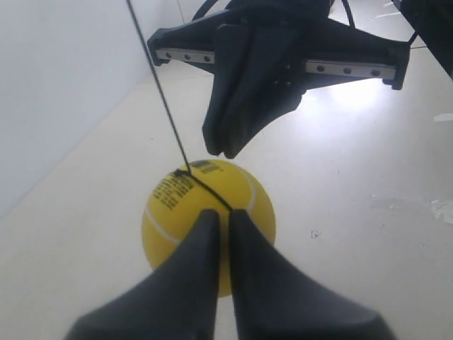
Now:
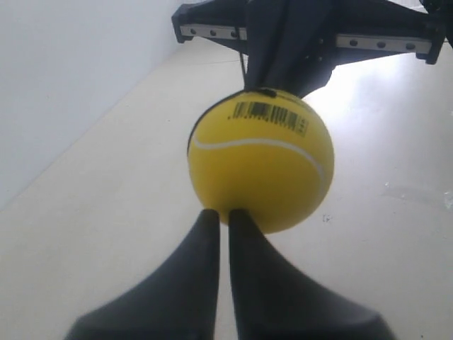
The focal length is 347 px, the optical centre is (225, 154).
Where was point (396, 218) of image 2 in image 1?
[385, 231]
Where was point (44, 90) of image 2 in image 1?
[19, 115]
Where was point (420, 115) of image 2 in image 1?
[403, 122]
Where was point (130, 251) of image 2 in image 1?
[112, 281]
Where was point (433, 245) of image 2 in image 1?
[424, 257]
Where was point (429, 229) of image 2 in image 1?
[419, 241]
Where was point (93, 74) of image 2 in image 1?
[72, 96]
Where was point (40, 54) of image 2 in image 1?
[14, 78]
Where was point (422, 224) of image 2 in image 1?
[411, 235]
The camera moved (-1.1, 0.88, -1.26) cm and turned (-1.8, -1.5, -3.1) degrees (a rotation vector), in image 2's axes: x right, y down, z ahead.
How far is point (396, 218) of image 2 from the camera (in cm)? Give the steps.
Same point in image 1: (385, 231)
Lens distortion: small
Without the rotation = (385, 231) rotated by (1.8, 1.5, 3.1) degrees = (391, 229)
Parallax in y = 229 - 218 = 11 px
Pixels from centre = 229 - 154 = 75 px
Depth = (focal length × move down - pixels from centre × move ahead) / parallax = (347 × 0.88 - 75 × (-1.26)) / 11 = (305.36 - (-94.5)) / 11 = 399.86 / 11 = 36.4 cm
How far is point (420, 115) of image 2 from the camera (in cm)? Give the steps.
Same point in image 1: (403, 122)
Lens distortion: small
Without the rotation = (403, 122) rotated by (1.8, 1.5, 3.1) degrees = (417, 121)
Parallax in y = 121 - 115 = 6 px, too small to triangulate
Depth ≈ 51.6 cm
